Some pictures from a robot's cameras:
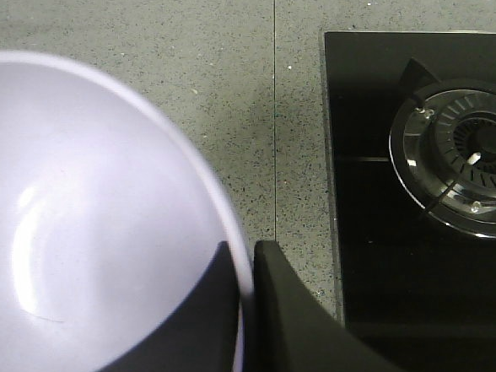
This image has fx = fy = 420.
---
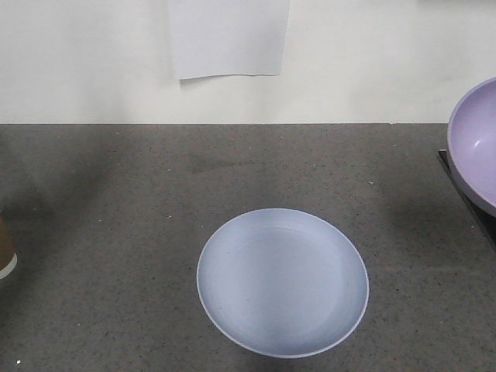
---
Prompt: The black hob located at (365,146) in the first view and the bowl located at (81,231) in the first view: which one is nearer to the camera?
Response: The bowl.

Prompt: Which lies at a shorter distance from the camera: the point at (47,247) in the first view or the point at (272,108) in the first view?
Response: The point at (47,247) in the first view.

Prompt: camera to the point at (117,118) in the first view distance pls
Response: 5 inches.

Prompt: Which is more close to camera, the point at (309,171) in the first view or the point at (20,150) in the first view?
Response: The point at (20,150) in the first view.

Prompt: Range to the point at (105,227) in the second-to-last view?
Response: 6 inches.

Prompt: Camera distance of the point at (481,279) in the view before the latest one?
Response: 15 inches.

